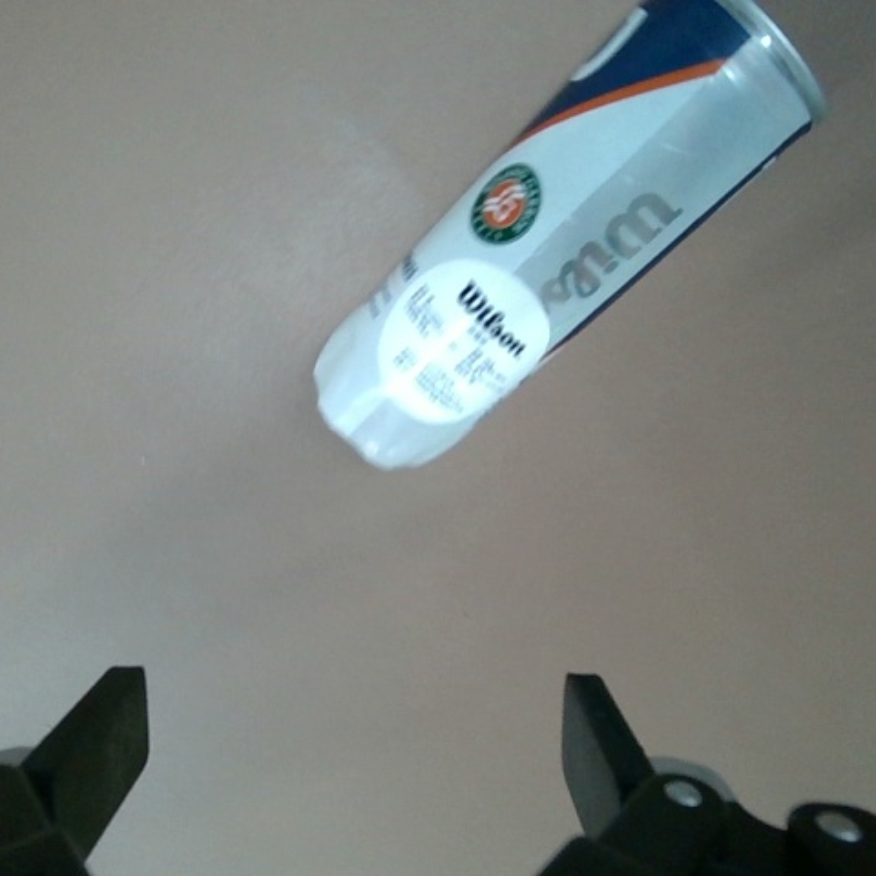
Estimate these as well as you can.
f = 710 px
<question>alignment move for the can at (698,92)?</question>
<answer>Right 10.4 cm and up 16.8 cm</answer>
